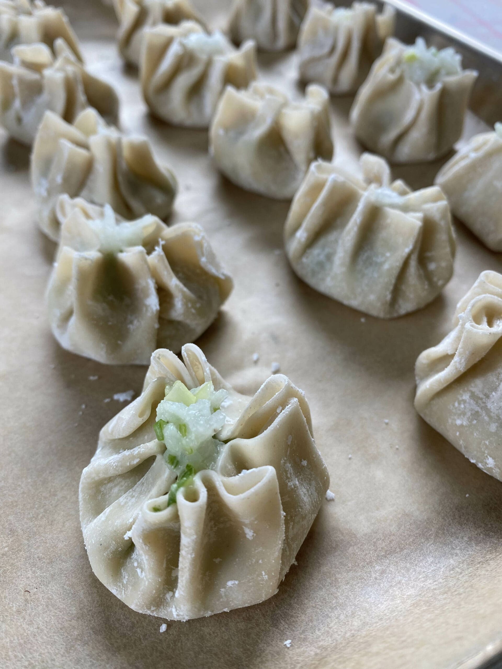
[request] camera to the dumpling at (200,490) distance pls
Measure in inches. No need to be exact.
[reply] 6 inches.
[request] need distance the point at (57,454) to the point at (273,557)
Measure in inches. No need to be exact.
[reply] 2 inches.
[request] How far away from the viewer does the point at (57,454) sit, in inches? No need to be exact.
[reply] 8 inches.
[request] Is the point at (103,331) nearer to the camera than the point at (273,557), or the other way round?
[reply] The point at (273,557).
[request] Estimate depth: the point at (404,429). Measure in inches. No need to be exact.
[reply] 8 inches.
